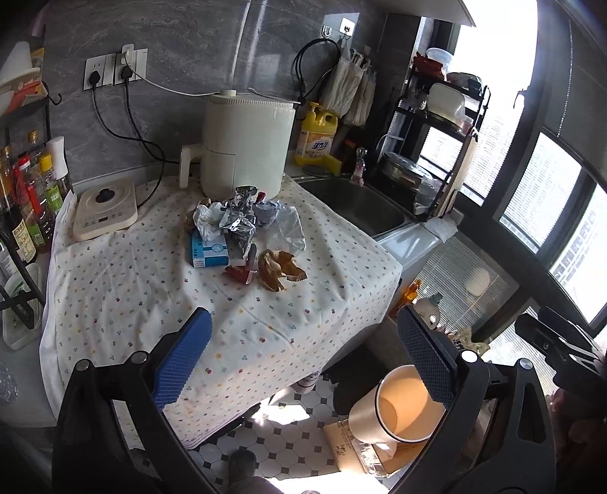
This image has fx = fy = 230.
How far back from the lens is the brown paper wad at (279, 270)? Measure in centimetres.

About 38.0 centimetres.

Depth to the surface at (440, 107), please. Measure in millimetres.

About 576 millimetres.

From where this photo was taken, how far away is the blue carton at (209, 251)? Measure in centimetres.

About 38.4 centimetres.

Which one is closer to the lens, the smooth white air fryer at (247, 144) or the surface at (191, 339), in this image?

The surface at (191, 339).

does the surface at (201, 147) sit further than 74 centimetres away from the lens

Nope.

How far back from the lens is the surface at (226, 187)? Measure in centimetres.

About 50.1 centimetres.

